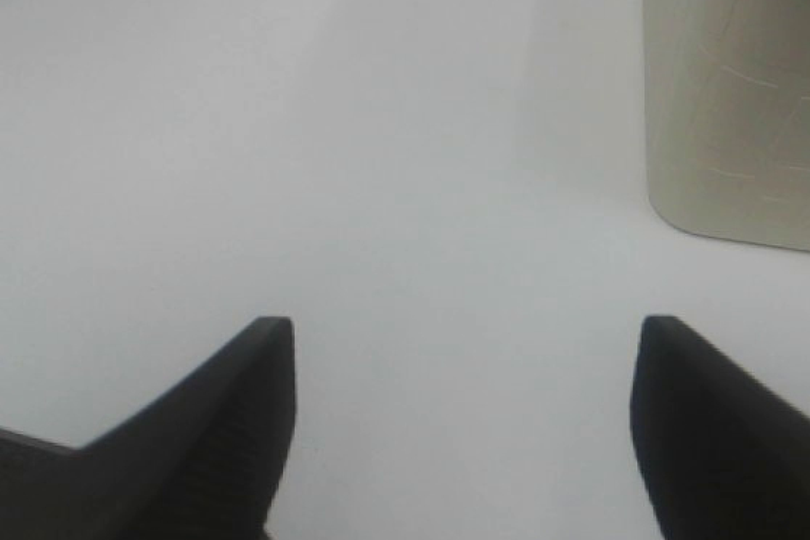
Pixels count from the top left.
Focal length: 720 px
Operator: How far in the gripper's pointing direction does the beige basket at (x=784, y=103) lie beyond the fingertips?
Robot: About 22.3 cm, forward only.
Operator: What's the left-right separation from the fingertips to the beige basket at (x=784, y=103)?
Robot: From here, 15.2 cm to the right.
